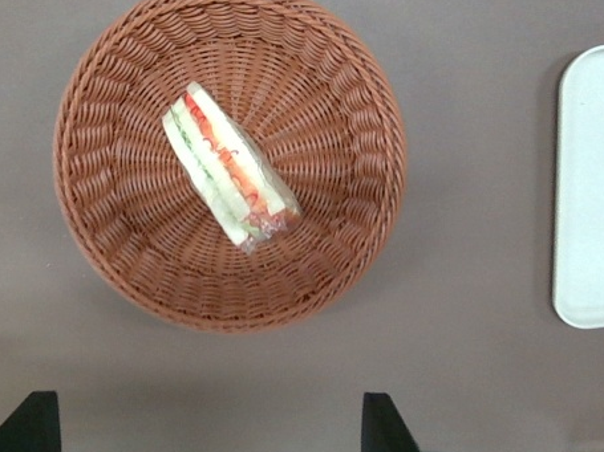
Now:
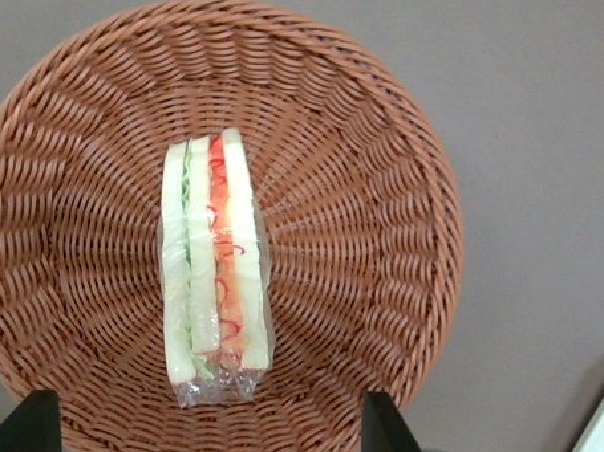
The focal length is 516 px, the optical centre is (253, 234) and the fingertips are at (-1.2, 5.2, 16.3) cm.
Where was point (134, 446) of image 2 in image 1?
[254, 310]
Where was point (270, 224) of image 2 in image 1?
[265, 134]
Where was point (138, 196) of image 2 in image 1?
[164, 161]
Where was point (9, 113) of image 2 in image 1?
[60, 157]
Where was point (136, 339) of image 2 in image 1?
[218, 250]
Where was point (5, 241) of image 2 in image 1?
[106, 235]
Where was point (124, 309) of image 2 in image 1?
[200, 235]
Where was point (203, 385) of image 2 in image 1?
[254, 236]
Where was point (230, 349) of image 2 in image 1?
[260, 210]
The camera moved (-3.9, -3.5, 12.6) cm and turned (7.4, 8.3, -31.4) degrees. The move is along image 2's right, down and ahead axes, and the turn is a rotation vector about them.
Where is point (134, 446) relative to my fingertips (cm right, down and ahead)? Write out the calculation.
Same point in image 1: (254, 310)
Lens distortion: small
With the camera's turn undone = (254, 310) rotated by (-7.4, -8.3, 31.4) degrees = (121, 347)
Disparity in y = 347 − 446 = -99 px
Pixels from centre = 347 − 234 = 113 px
Depth = (focal length × move down − pixels from centre × move ahead) / disparity = (516 × (-3.5) − 113 × 12.6) / (-99) = (-1806 − 1423.8) / (-99) = -3229.8 / (-99) = 32.6 cm
Right of the camera = (x − centre x) × depth / focal length = (134 − 253) × 32.6 / 516 = -7.5 cm
Down from the camera = (y − centre y) × depth / focal length = (446 − 234) × 32.6 / 516 = 13.4 cm
Offset = (right, down, depth) − fingertips = (-7.5, 13.4, 32.6) − (-1.2, 5.2, 16.3) = (-6.3, 8.2, 16.3) cm
Between the fingers? no
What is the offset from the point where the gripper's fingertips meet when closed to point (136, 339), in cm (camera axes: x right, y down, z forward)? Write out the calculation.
Same point in image 1: (218, 250)
Lens distortion: small
With the camera's turn undone = (218, 250) rotated by (-7.4, -8.3, 31.4) degrees = (123, 273)
Disparity in y = 273 − 339 = -66 px
Pixels from centre = 273 − 234 = 39 px
Depth = (focal length × move down − pixels from centre × move ahead) / disparity = (516 × (-3.5) − 39 × 12.6) / (-66) = (-1806 − 491.4) / (-66) = -2297.4 / (-66) = 34.8 cm
Right of the camera = (x − centre x) × depth / focal length = (136 − 253) × 34.8 / 516 = -7.9 cm
Down from the camera = (y − centre y) × depth / focal length = (339 − 234) × 34.8 / 516 = 7.1 cm
Offset = (right, down, depth) − fingertips = (-7.9, 7.1, 34.8) − (-1.2, 5.2, 16.3) = (-6.7, 1.9, 18.5) cm
Between the fingers? no
